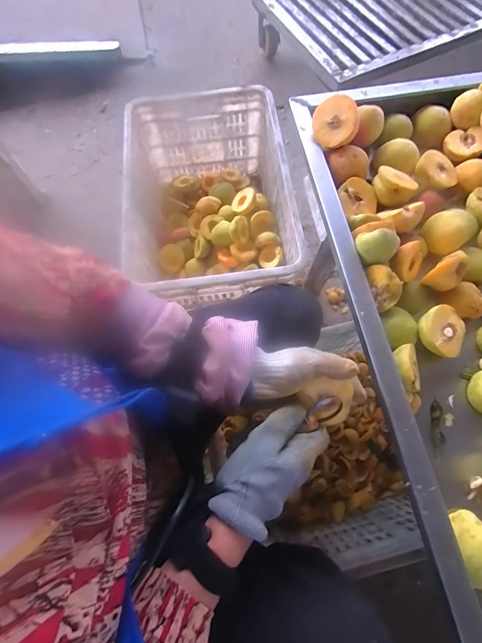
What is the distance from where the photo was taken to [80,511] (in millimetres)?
194

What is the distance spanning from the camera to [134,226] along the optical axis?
67.5 cm

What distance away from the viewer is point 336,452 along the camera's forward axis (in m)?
0.63

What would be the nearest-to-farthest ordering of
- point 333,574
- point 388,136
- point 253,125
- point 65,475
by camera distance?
point 65,475
point 333,574
point 388,136
point 253,125

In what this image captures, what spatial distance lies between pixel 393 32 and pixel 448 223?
102.8cm

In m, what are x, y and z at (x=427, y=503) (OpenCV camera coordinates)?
(0.185, 0.180, 0.308)

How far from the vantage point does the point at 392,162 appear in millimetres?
489

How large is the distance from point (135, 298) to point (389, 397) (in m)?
0.29

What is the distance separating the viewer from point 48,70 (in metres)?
1.25

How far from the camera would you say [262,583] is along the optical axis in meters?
0.32

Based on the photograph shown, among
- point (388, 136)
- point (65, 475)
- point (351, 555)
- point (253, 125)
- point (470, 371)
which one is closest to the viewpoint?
point (65, 475)

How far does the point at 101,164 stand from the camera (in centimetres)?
107.5

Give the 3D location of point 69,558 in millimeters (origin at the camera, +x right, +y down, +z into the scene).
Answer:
(-102, 141, 186)

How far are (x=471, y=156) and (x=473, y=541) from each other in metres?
0.52

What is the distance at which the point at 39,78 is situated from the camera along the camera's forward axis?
50.25 inches

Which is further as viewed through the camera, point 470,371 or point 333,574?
point 470,371

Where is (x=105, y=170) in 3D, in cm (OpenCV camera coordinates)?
(-46.8, -52.4, 107.7)

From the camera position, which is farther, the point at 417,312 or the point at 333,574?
the point at 417,312

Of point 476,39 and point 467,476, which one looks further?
point 476,39

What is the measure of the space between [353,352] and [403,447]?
16.94 inches

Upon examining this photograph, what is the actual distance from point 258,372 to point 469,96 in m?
0.56

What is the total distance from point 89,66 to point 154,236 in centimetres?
101.8

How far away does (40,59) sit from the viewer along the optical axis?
1206mm
